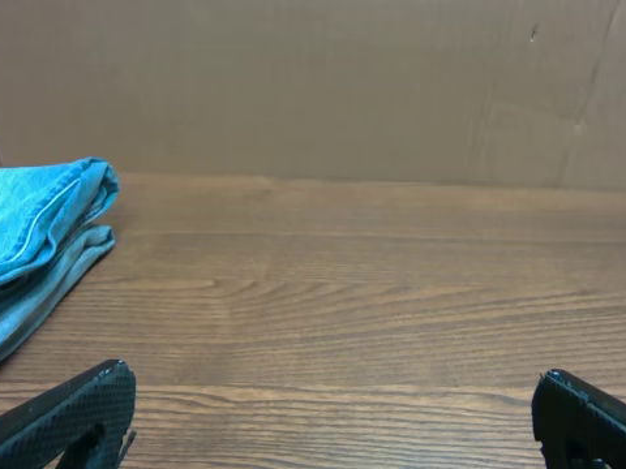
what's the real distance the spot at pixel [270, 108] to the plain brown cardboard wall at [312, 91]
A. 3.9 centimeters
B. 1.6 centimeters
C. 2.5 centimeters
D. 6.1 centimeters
D.

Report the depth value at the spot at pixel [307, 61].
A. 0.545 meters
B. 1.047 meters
A.

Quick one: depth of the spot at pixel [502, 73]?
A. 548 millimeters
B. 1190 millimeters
A.

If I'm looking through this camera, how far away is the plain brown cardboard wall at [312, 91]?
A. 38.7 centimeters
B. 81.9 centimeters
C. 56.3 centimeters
C.

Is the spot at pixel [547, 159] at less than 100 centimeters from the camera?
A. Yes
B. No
A.

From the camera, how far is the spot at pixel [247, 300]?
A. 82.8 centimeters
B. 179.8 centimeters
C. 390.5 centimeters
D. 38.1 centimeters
D.

